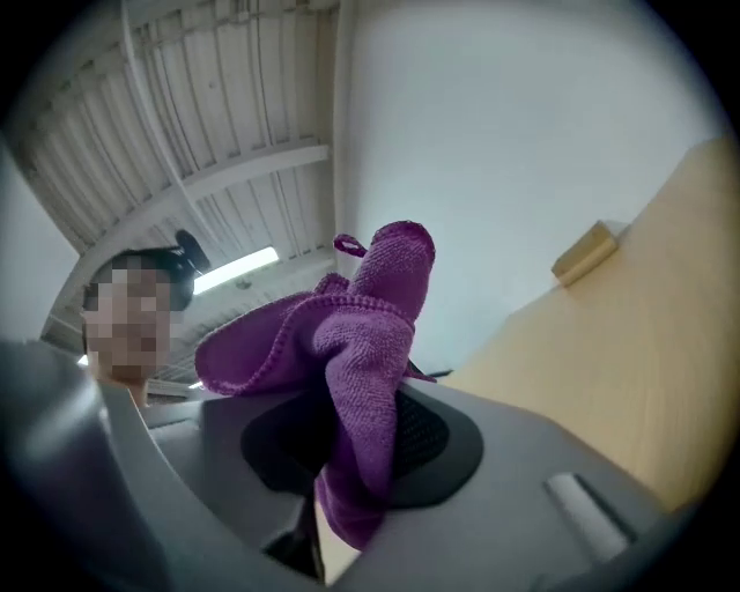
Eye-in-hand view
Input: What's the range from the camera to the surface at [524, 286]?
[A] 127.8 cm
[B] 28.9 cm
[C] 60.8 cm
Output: [C] 60.8 cm
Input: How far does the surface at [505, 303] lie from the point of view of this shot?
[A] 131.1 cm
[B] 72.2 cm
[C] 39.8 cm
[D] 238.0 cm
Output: [B] 72.2 cm
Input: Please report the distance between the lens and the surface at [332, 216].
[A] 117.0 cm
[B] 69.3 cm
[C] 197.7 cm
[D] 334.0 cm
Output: [C] 197.7 cm
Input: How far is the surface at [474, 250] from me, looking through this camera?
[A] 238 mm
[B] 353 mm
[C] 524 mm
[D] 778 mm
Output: [D] 778 mm
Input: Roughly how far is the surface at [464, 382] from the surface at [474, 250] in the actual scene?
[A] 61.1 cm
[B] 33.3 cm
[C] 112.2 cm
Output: [A] 61.1 cm
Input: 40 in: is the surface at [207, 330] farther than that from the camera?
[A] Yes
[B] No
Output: [A] Yes
